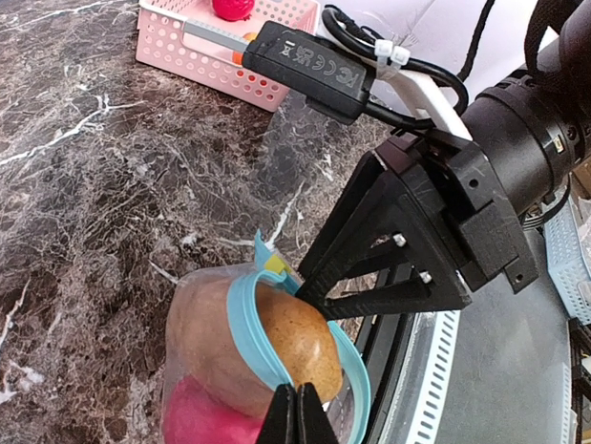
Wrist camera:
Input: Depth to the brown-tan fruit at pixel (298, 342), please. Give it in cm.
Output: 11.2 centimetres.
Input: Depth to point (503, 394), please. Give it in cm.
Output: 31.8 centimetres.
Input: Depth to point (221, 296), please. Give it in cm.
Output: 11.6 centimetres.
Input: Depth to point (128, 175), please. Give it in cm.
Output: 26.0 centimetres.
Input: Depth to point (158, 302), please. Give it in cm.
Output: 21.9 centimetres.
Input: Depth to point (64, 308), please. Give it in cm.
Output: 18.3 centimetres.
Input: What is the distance between point (158, 302) and the brown-tan fruit at pixel (298, 342), measured point to point in cm?
Output: 14.8 centimetres.
Input: Tell me how far into the scene point (469, 5) sits, measured from the camera. Give it in cm.
Output: 44.5 centimetres.
